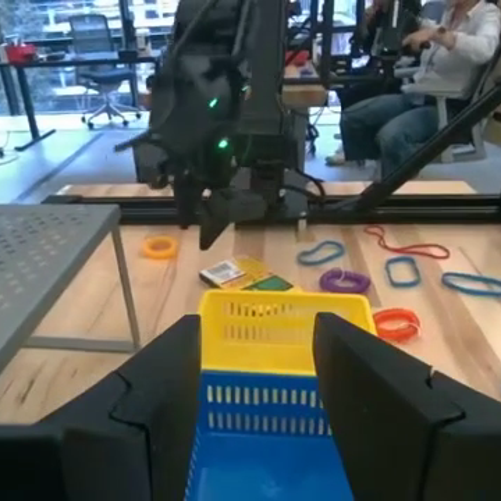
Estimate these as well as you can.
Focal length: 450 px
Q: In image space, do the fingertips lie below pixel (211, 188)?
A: Yes
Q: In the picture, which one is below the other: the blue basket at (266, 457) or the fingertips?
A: The blue basket at (266, 457)
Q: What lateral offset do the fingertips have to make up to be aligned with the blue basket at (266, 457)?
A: 0.9 inches to the right
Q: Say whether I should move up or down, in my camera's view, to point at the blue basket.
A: Down
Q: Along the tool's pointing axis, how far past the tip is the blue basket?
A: 6.6 inches
